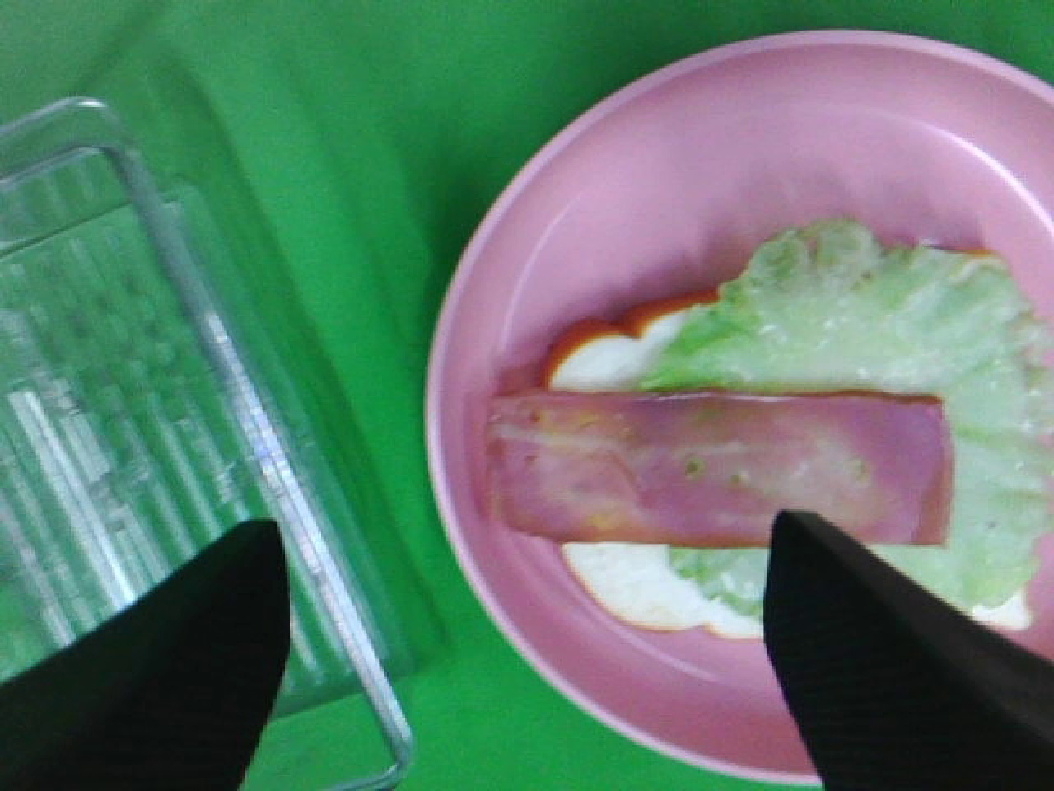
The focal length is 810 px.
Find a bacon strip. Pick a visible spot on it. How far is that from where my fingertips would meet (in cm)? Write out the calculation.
Where the fingertips would meet: at (523, 573), depth ~ 12.1 cm
Bacon strip: at (661, 468), depth ~ 22.4 cm
Ahead = object depth - fingertip depth = 22.4 - 12.1 = 10.3 cm
Right of the fingertips ~ 3.8 cm
Down from the fingertips ~ -0.2 cm
Distance = sqrt(ahead**2 + right**2 + down**2) = sqrt(10.3**2 + 3.8**2 + (-0.2)**2) = 11.0 cm
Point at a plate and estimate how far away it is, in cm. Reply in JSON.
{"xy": [919, 139], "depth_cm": 22.0}
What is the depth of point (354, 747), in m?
0.277
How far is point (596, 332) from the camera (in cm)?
23.1
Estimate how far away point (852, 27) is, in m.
0.230
